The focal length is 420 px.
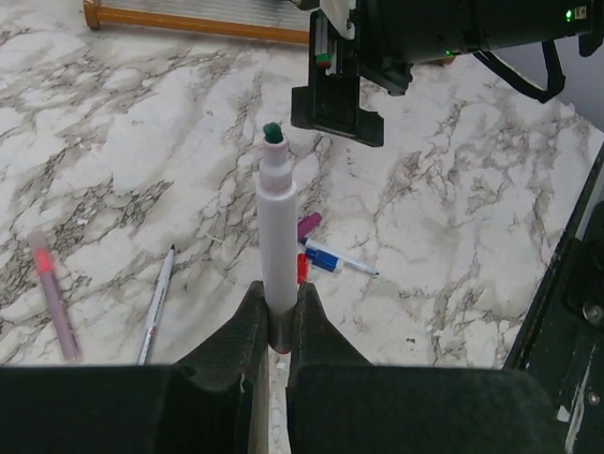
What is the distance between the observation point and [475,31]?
0.21 metres

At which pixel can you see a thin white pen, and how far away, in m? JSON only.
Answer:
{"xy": [155, 304], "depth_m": 0.354}

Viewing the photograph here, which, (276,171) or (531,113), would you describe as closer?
(276,171)

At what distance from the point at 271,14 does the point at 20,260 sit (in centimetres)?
44.8

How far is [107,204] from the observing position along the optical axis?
397 mm

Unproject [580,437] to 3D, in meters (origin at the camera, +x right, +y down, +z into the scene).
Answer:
(0.274, 0.206, 0.400)

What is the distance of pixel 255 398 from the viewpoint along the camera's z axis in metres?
0.07

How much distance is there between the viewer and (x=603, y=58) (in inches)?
25.40

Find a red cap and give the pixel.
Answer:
[302, 268]

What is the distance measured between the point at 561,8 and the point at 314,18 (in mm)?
117

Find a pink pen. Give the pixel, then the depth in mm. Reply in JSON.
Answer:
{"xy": [54, 298], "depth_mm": 336}

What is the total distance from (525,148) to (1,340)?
64.6 cm

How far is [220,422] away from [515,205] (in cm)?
56.6

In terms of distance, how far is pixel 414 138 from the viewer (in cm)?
54.6

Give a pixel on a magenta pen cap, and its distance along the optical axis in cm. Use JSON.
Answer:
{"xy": [309, 225], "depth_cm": 43.2}

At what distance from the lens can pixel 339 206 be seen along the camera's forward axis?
46.3 cm

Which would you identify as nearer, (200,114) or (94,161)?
(94,161)

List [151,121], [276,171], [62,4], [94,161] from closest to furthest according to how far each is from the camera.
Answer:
[276,171] → [94,161] → [151,121] → [62,4]

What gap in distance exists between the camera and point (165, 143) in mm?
447

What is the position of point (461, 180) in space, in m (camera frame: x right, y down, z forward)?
(0.202, -0.058, 0.531)

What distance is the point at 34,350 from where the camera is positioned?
0.32 metres

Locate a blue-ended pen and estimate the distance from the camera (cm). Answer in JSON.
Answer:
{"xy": [333, 261], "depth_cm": 41.5}
